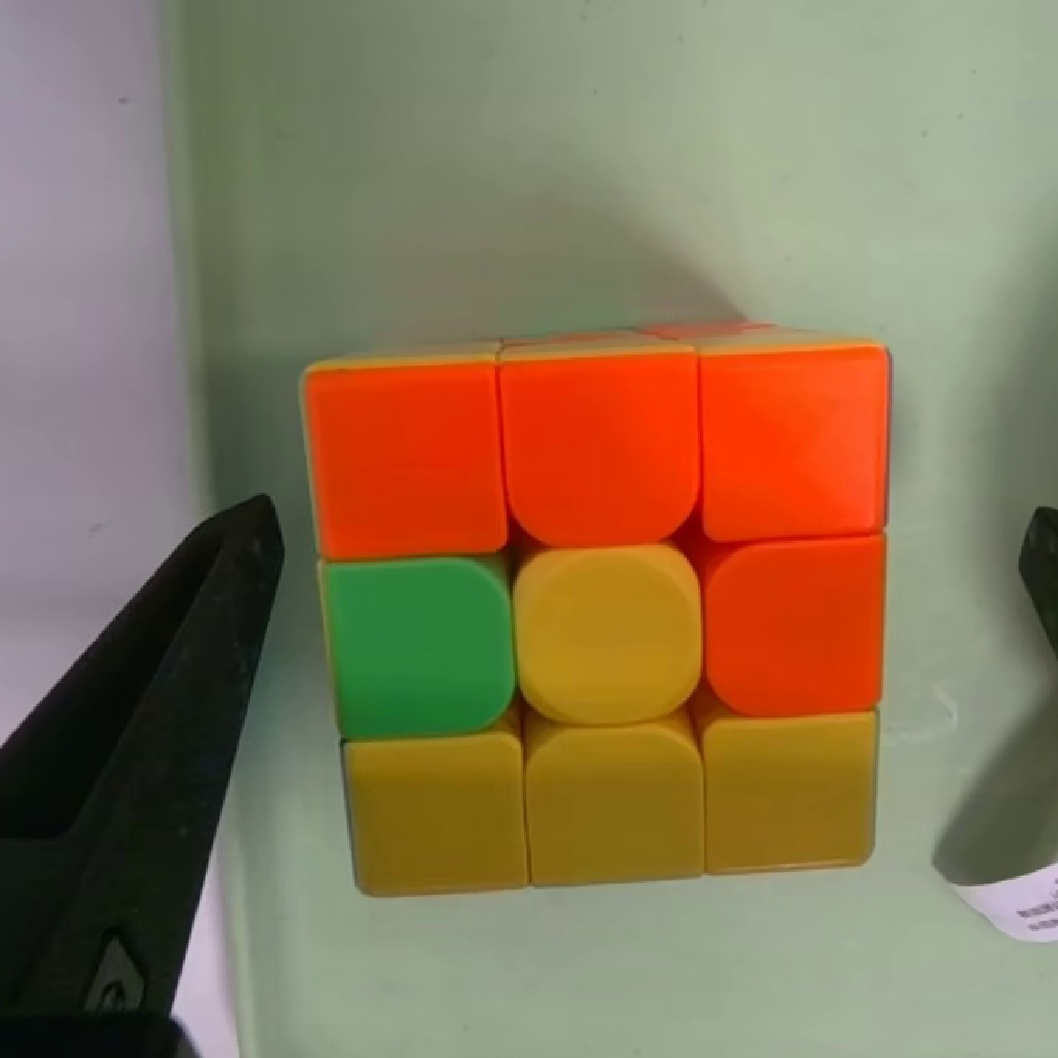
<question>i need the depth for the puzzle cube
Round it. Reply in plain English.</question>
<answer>Approximately 4 inches.</answer>
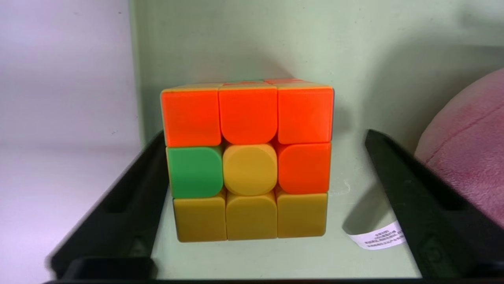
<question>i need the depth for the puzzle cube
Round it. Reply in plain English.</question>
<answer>Approximately 3 inches.</answer>
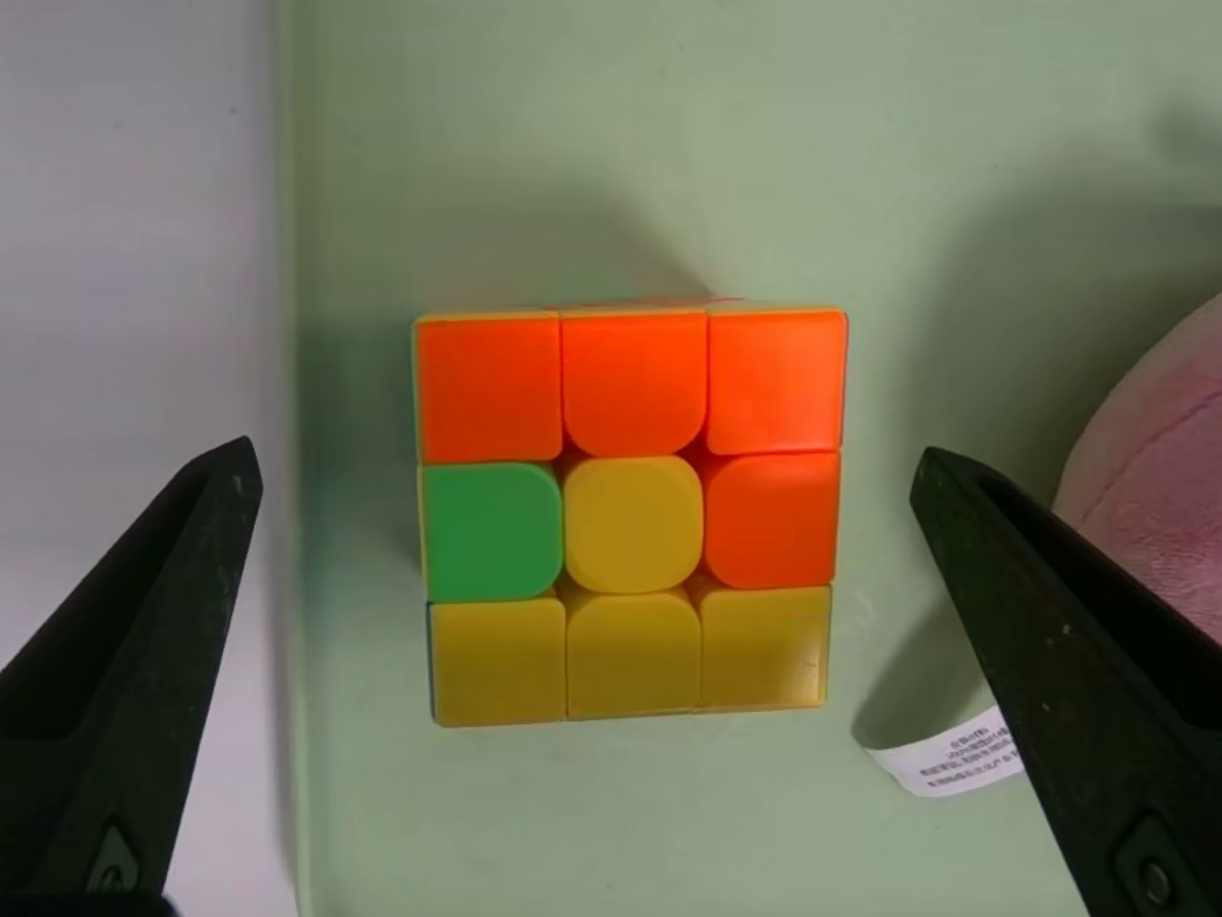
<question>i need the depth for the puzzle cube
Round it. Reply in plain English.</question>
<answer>Approximately 5 inches.</answer>
